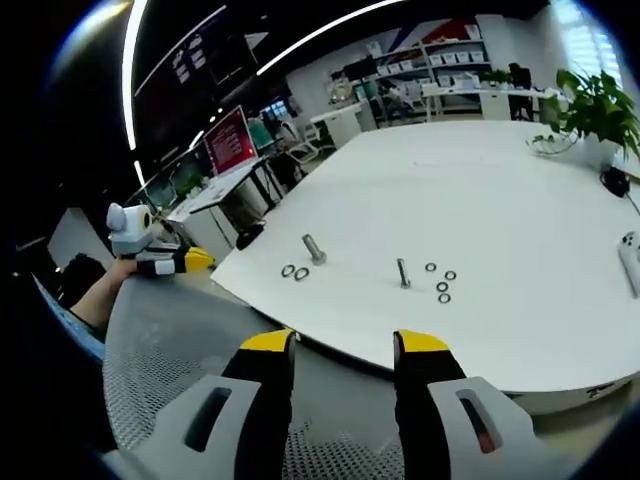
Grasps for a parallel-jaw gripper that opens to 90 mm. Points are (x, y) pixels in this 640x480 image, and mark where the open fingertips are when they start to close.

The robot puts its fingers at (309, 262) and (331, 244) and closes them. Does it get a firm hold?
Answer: No

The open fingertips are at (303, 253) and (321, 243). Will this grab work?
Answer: Yes

